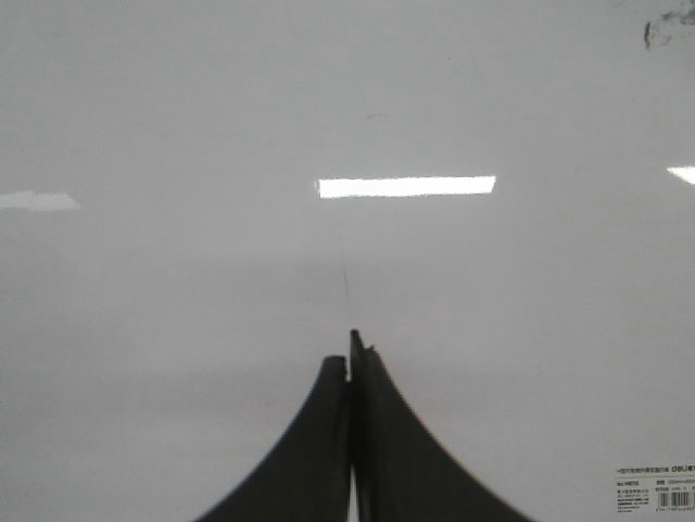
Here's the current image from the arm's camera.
With respect to the gripper, is the small printed label near [654, 493] located on the left or on the right?
right
The small printed label near [654, 493] - up or down from the gripper axis in the wrist image?
down
Does the TCP fall short of the small printed label near [654, 493] after 30 cm along its heading?
no
